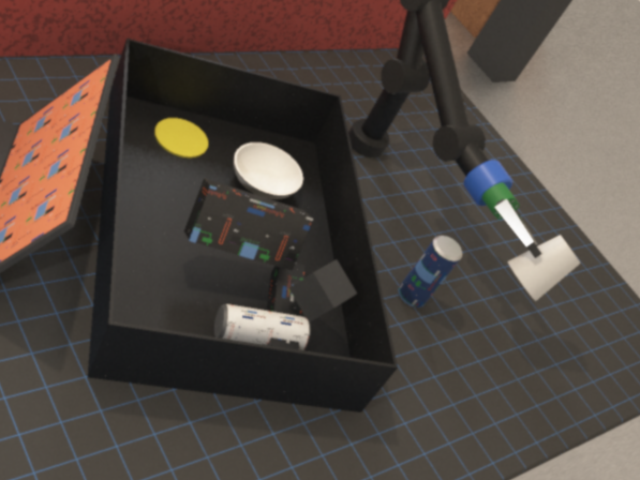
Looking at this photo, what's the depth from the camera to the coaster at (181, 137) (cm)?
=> about 151 cm
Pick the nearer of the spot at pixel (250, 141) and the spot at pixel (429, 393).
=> the spot at pixel (429, 393)
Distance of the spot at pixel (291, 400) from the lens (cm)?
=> about 122 cm
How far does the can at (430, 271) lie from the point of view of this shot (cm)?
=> about 141 cm
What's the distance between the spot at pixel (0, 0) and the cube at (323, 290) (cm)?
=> about 71 cm
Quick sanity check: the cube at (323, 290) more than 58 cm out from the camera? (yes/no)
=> yes
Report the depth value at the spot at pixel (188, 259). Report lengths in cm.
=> about 133 cm
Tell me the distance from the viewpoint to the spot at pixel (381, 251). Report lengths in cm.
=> about 153 cm
